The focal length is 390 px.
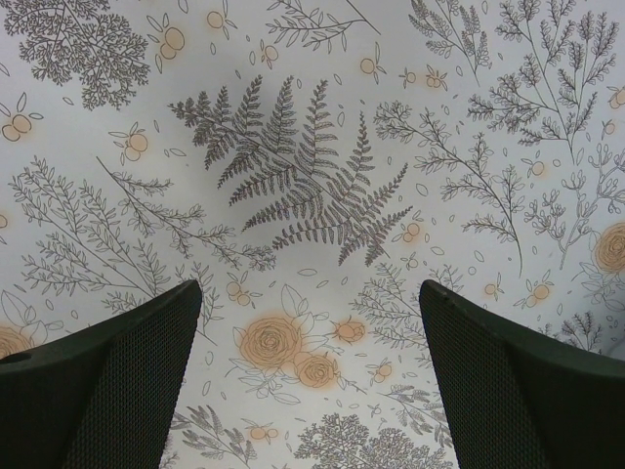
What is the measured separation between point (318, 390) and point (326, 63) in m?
0.22

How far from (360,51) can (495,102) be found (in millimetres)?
92

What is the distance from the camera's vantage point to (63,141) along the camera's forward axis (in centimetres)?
21.3

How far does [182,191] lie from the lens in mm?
229

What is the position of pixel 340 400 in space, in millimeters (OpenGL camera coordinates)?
(21, -122, -289)

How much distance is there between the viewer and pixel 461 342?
10.7cm

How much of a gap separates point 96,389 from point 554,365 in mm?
89

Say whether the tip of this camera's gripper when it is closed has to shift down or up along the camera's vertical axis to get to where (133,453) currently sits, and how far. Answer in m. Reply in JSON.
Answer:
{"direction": "down", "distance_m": 0.034}

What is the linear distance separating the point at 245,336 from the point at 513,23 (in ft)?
0.85

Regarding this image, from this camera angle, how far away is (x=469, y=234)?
26.3cm

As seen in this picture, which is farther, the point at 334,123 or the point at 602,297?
the point at 602,297

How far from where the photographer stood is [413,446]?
31.2 centimetres

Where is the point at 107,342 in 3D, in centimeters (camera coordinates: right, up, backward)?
(-4.6, -2.3, -8.5)

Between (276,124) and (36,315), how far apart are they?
0.19 meters

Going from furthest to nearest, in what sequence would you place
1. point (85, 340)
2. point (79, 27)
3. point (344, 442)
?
point (344, 442) > point (79, 27) > point (85, 340)

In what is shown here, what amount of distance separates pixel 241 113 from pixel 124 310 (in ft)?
0.47

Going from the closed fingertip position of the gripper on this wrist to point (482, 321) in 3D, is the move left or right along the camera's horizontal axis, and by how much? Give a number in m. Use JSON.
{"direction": "right", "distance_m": 0.046}

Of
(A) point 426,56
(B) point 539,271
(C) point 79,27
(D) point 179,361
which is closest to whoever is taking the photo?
(D) point 179,361

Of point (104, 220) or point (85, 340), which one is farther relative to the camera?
point (104, 220)

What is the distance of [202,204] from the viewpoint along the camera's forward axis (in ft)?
0.77

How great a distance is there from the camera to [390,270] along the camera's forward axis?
0.862 feet

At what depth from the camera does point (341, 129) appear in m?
0.23

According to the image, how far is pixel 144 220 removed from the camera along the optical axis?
0.23 metres

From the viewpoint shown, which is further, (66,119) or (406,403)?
(406,403)

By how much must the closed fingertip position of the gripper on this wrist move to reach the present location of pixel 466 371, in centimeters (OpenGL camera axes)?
(4.3, -1.7, 4.5)

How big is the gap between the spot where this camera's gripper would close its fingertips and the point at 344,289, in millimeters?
116

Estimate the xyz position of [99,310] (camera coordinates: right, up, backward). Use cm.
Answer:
(-13.7, -4.6, -24.3)
